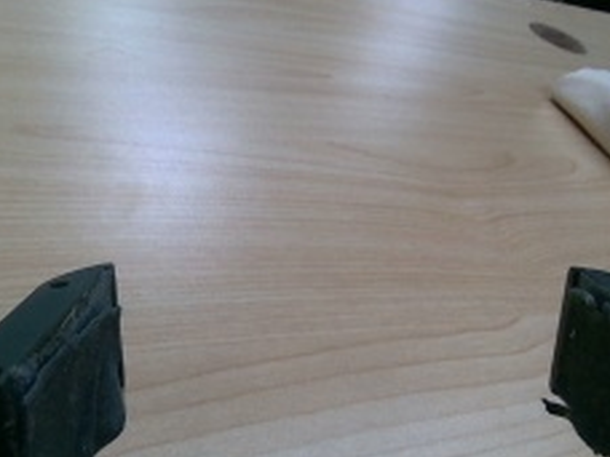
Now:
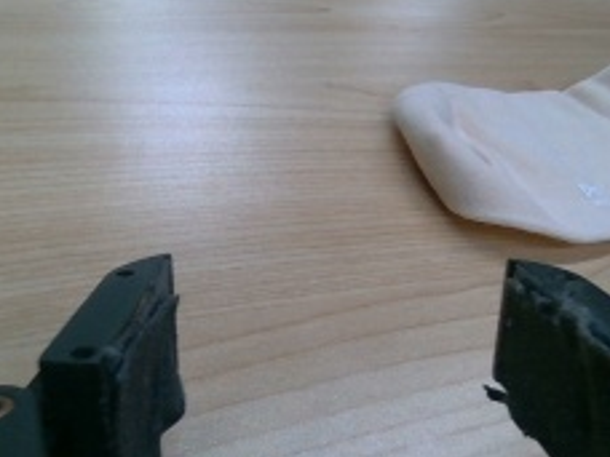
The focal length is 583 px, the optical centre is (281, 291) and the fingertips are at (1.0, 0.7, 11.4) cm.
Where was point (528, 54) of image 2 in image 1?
[505, 129]
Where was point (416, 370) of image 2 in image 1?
[414, 402]
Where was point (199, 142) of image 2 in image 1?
[215, 187]
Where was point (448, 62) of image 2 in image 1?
[436, 131]
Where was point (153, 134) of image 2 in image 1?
[174, 177]
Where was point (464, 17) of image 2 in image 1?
[448, 91]
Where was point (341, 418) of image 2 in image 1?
[347, 440]
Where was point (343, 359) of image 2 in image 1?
[348, 389]
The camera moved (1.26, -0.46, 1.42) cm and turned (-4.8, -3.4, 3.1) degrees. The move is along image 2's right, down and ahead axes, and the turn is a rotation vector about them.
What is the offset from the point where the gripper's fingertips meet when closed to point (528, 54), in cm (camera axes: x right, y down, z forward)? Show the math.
In image 1: (505, 129)
Lens distortion: small
With the camera's turn undone = (505, 129) rotated by (4.8, 3.4, -3.1) degrees = (542, 56)
Disparity in x = 542 - 528 = 14 px
Pixels from centre = 542 - 281 = 261 px
Depth = (focal length × move right - pixels from centre × move ahead) / disparity = (583 × 1.26 - 261 × 1.42) / 14 = (734.58 - 370.62) / 14 = 363.96 / 14 = 26.0 cm
Right of the camera ≈ 11.1 cm
Down from the camera ≈ -10.7 cm
From the fingertips = (right, down, depth) - fingertips = (11.1, -10.7, 26.0) - (1.0, 0.7, 11.4) = (10.1, -11.4, 14.6) cm
Between the fingers? no
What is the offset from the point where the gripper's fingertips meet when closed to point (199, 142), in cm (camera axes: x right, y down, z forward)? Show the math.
In image 1: (215, 187)
Lens distortion: small
With the camera's turn undone = (215, 187) rotated by (4.8, 3.4, -3.1) degrees = (242, 139)
Disparity in x = 242 - 199 = 43 px
Pixels from centre = 242 - 281 = -39 px
Depth = (focal length × move right - pixels from centre × move ahead) / disparity = (583 × 1.26 - (-39) × 1.42) / 43 = (734.58 - (-55.38)) / 43 = 789.96 / 43 = 18.4 cm
Right of the camera = (x - centre x) × depth / focal length = (199 - 281) × 18.4 / 583 = -2.6 cm
Down from the camera = (y - centre y) × depth / focal length = (142 - 291) × 18.4 / 583 = -4.7 cm
From the fingertips = (right, down, depth) - fingertips = (-2.6, -4.7, 18.4) - (1.0, 0.7, 11.4) = (-3.6, -5.4, 7.0) cm
Between the fingers? no
